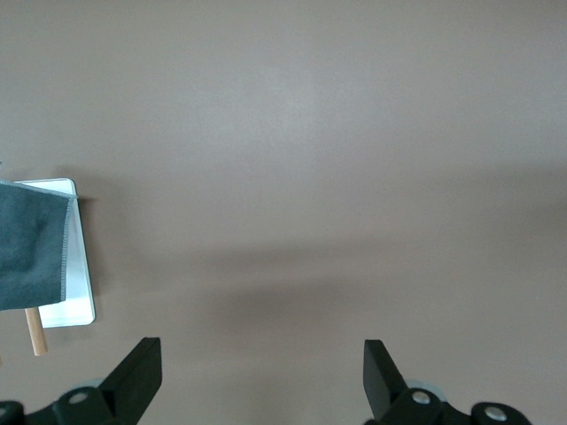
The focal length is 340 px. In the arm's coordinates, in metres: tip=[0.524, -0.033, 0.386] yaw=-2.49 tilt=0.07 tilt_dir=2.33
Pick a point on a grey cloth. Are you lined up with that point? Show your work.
Grey cloth: at (34, 214)
Where the gripper would land: (277, 216)
Error right in the picture: about -0.321 m
Error up in the picture: about 0.025 m
Picture right, in the arm's axes = (cos(yaw), sin(yaw)) = (cos(-2.49), sin(-2.49)) = (-0.795, -0.606)
Picture up, in the arm's axes = (-sin(yaw), cos(yaw)) = (0.606, -0.795)
Move = error right * picture right + error up * picture up = -0.321 * (-0.795, -0.606) + 0.025 * (0.606, -0.795) = (0.270, 0.175) m
Target = tip + move = (0.524, -0.033) + (0.270, 0.175) = (0.794, 0.142) m
Length of the move = sqrt(0.270^2 + 0.175^2) = 0.322 m
Lined up (within 0.02 m)? 0.322 >= 0.02, so no
